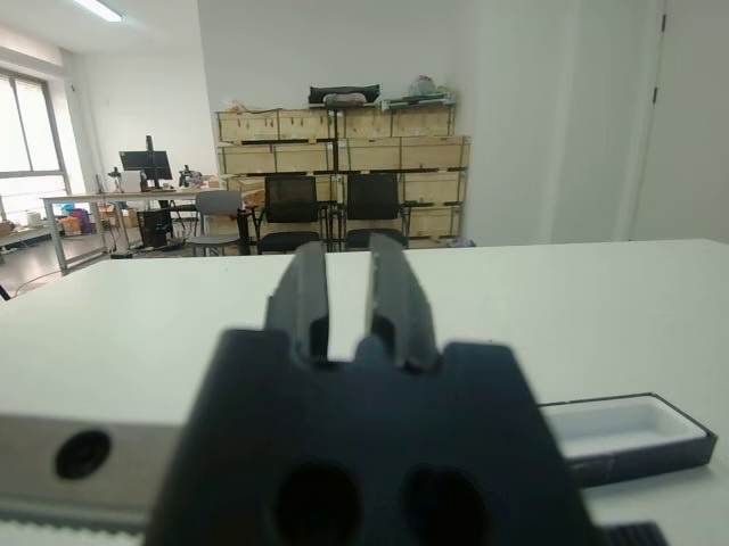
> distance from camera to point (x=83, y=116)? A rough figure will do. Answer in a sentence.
Point (x=83, y=116) has a depth from the camera of 4.1 m.
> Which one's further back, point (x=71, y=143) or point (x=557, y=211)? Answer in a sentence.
As for point (x=71, y=143) and point (x=557, y=211), the farther away is point (x=71, y=143).
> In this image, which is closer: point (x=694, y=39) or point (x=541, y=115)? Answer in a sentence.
Out of point (x=694, y=39) and point (x=541, y=115), closest to the camera is point (x=694, y=39).
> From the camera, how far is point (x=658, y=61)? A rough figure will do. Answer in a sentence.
The distance from the camera to point (x=658, y=61) is 2.1 m.
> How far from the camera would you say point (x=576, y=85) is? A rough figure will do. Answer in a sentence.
In camera coordinates, point (x=576, y=85) has a depth of 2.3 m.
